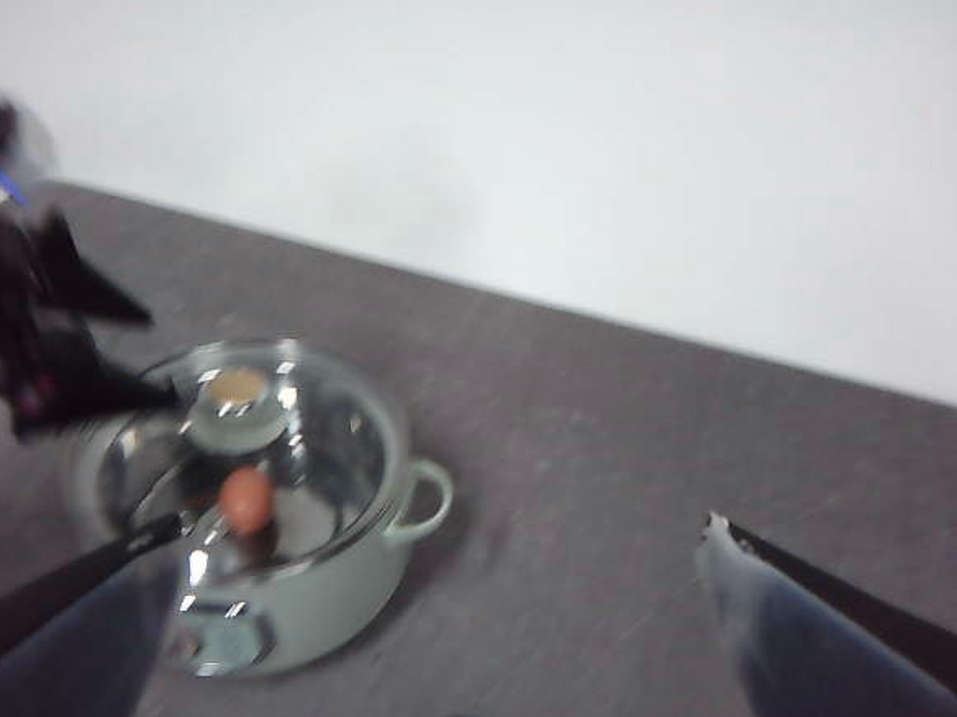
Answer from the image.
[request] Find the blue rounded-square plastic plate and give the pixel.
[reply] No blue rounded-square plastic plate in view, so I can't say.
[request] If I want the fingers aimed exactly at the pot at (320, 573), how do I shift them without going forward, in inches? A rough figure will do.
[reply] Left: 3 in; down: 8 in
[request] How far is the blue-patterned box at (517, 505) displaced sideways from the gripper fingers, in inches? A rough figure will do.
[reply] The camera can't see the blue-patterned box from here.
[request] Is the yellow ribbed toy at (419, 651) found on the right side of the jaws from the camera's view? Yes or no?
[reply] There isn't a yellow ribbed toy in this view.
